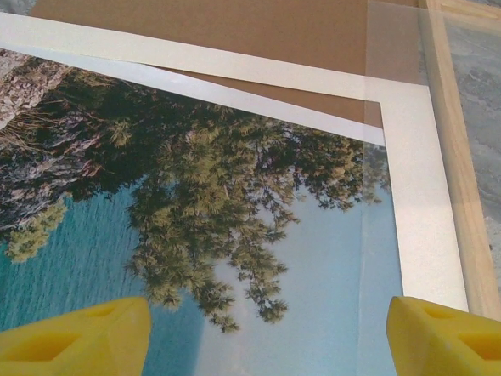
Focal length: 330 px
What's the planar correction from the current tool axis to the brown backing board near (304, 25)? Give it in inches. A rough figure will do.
1 inch to the right, 3 inches up.
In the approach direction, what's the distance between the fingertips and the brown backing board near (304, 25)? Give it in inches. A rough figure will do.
10 inches.
